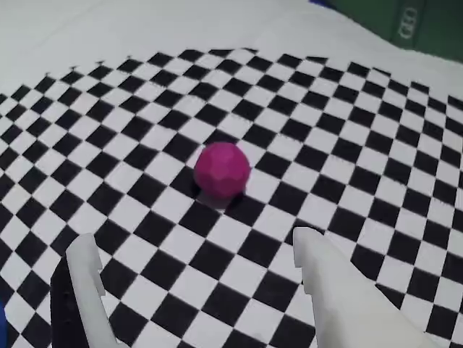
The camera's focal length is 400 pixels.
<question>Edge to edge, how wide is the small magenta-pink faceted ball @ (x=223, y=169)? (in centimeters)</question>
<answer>Roughly 3.1cm</answer>
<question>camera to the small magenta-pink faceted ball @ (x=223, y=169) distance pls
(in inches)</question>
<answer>Roughly 8.8in</answer>
